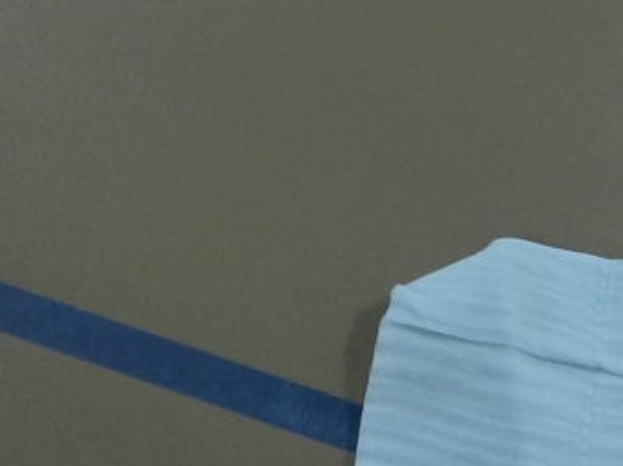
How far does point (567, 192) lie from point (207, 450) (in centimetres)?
10.2

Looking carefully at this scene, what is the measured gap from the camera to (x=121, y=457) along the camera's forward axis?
0.176 meters

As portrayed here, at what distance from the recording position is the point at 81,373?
182 mm

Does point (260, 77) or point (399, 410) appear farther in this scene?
point (260, 77)

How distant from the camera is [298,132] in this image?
205 mm

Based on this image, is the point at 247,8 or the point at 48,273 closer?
the point at 48,273

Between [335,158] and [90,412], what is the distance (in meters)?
0.079

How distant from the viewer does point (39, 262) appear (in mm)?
191

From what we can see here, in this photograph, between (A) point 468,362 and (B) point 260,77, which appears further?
(B) point 260,77

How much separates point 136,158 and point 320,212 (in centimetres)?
4.5

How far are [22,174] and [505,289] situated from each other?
0.371 ft

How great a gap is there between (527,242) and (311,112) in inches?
2.37

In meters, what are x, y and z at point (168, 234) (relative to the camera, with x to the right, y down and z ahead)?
(-0.032, 0.000, 0.194)

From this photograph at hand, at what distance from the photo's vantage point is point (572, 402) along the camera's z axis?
0.590ft

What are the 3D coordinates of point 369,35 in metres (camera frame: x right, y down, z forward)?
(0.015, -0.051, 0.216)

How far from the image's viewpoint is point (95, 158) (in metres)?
0.201

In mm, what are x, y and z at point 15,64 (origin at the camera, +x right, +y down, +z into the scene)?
(-72, -41, 209)

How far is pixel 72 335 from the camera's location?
0.185 metres

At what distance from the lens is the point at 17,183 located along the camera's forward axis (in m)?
0.198

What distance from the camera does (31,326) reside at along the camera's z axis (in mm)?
186

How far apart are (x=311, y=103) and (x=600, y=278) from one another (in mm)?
80
